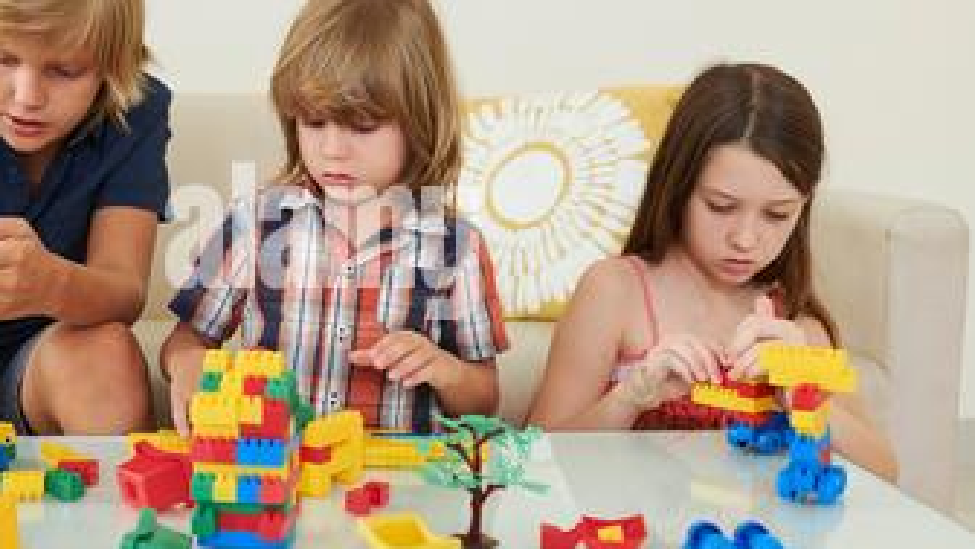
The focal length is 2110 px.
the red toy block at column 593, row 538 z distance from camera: 1.6 m
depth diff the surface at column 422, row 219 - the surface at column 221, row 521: 0.7 m
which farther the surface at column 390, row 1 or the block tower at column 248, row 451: the surface at column 390, row 1
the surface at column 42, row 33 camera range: 2.1 m
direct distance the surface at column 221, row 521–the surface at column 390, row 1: 0.8 m
